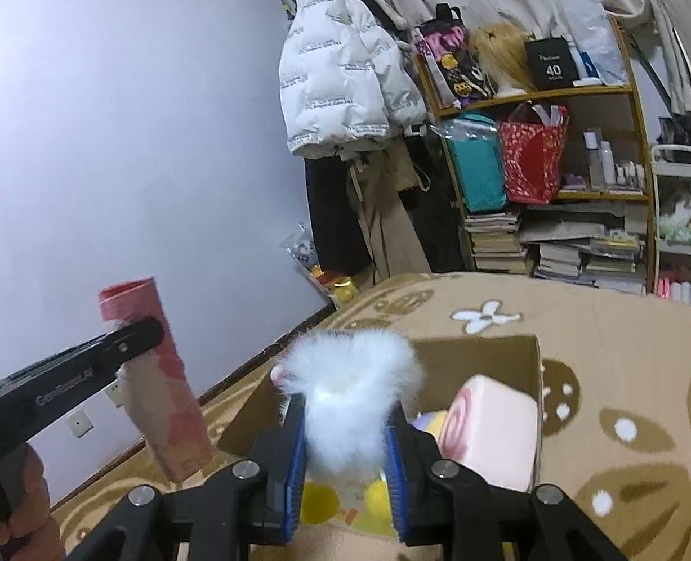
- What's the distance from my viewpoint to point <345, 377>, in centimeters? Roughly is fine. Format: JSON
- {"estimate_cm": 10}
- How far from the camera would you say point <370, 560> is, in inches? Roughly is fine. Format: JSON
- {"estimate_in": 9}
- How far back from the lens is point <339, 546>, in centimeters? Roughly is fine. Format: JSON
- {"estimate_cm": 24}
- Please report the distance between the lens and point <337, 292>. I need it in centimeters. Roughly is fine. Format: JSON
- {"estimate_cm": 137}
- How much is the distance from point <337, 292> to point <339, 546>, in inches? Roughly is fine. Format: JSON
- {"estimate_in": 45}
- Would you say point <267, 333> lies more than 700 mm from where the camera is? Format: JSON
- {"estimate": true}
